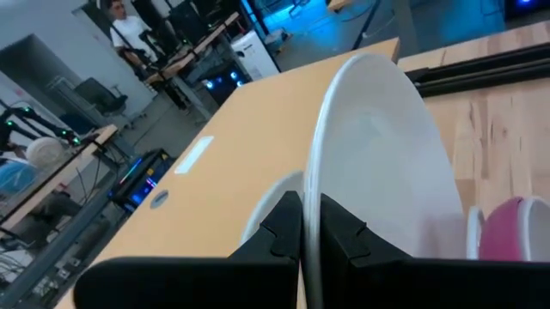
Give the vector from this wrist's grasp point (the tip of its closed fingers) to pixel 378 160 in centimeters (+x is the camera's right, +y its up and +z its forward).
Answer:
(5.4, 1.7, 6.8)

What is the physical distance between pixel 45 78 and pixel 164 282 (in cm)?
585.0

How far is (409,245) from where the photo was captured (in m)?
0.18

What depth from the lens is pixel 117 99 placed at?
16.096ft

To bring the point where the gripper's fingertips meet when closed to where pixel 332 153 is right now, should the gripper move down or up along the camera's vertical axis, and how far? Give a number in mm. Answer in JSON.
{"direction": "up", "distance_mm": 21}

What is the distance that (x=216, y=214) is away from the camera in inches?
26.29

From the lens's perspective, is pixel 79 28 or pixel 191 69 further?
pixel 79 28

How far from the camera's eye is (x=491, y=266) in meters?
0.04

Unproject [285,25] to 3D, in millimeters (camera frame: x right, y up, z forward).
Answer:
(129, 2133, 4478)

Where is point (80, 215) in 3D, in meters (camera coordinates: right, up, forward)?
(-1.360, -0.399, 1.899)

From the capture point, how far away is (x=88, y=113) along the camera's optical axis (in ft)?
15.62

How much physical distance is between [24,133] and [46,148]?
518 mm

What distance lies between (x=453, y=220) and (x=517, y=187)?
242mm

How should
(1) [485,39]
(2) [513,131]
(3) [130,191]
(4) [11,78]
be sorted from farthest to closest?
(4) [11,78]
(3) [130,191]
(1) [485,39]
(2) [513,131]

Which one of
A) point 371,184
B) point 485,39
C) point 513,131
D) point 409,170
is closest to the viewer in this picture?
point 371,184

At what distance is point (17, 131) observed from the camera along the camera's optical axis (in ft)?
6.61

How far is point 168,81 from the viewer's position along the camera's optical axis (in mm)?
3118

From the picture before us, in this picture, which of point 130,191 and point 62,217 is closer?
point 130,191

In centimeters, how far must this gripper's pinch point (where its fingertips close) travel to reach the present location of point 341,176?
4.3

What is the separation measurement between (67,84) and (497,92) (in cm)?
567.9

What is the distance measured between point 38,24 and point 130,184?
161.30 inches

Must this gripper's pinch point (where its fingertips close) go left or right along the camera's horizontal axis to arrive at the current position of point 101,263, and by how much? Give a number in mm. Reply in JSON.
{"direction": "left", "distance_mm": 32}

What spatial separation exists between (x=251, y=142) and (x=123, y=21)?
304.7 centimetres

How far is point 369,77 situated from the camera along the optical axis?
6.27 inches

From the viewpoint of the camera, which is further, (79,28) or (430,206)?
(79,28)

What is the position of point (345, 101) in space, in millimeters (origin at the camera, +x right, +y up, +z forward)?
(37, 30, 151)

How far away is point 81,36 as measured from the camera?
4471mm
